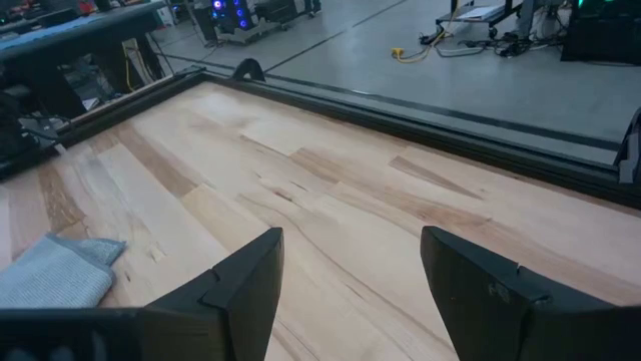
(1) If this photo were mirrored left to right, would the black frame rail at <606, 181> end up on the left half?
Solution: yes
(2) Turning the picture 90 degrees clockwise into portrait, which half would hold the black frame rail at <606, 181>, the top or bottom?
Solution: bottom
